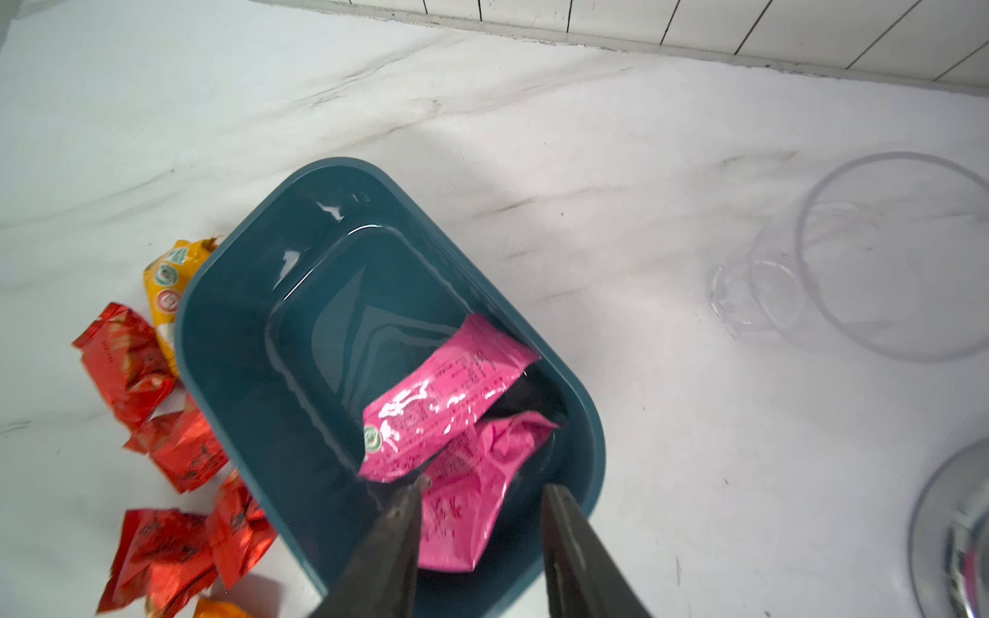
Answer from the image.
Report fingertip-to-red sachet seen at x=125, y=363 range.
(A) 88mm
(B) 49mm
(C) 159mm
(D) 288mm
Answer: (D)
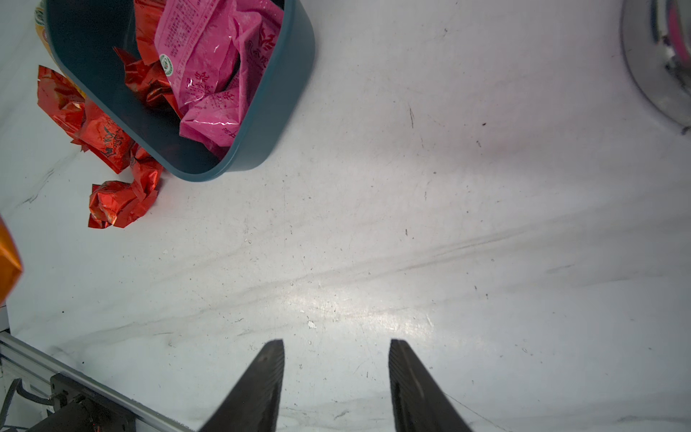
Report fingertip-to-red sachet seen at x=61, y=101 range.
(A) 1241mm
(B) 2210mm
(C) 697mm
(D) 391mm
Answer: (D)
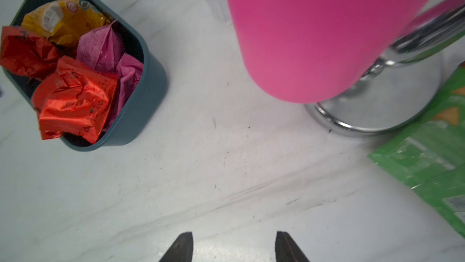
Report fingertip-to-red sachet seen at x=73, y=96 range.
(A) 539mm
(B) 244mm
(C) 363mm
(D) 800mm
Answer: (B)
